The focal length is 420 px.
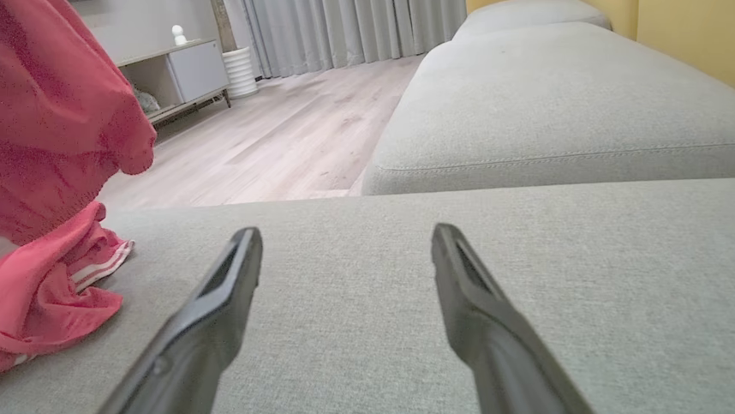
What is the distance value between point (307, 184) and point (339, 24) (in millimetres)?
2635

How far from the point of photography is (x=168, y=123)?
300.7 cm

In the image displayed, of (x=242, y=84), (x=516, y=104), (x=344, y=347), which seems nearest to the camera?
(x=344, y=347)

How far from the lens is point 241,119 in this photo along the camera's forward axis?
8.694 feet

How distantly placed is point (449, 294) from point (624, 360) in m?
0.165

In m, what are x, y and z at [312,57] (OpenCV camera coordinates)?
(-0.508, -1.375, 3.830)

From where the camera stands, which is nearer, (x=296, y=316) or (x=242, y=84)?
(x=296, y=316)

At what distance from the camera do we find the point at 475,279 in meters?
0.090

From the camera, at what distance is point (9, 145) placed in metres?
0.243

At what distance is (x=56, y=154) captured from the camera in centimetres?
26.1

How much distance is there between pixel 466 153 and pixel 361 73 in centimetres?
286.3

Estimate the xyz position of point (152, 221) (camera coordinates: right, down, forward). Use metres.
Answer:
(-0.257, 0.017, 0.487)

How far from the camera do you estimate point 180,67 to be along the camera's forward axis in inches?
101.43

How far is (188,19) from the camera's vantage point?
10.215ft

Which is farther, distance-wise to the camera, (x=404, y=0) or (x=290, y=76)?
(x=290, y=76)

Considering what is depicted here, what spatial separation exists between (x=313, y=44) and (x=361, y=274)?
3823mm

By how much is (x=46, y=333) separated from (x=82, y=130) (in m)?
0.146

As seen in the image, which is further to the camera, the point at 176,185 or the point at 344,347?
the point at 176,185

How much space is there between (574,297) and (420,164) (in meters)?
0.371

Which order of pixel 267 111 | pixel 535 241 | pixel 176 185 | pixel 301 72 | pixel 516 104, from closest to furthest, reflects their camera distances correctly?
pixel 535 241 < pixel 516 104 < pixel 176 185 < pixel 267 111 < pixel 301 72

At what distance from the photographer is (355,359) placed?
0.234 meters

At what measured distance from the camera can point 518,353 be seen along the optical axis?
2.83 inches

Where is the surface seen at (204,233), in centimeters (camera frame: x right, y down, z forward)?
(-16.7, 2.7, 42.2)
